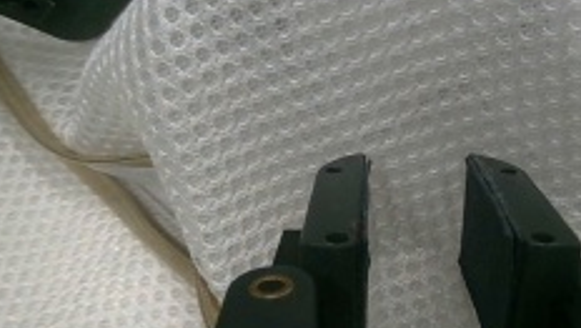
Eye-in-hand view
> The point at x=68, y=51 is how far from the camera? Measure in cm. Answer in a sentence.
It's roughly 15.7 cm from the lens.
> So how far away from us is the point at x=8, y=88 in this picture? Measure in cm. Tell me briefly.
Depth: 15.7 cm.
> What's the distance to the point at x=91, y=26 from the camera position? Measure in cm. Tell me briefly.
Approximately 14.2 cm.
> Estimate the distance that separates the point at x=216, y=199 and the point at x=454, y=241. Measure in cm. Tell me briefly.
Straight line: 4.4 cm.
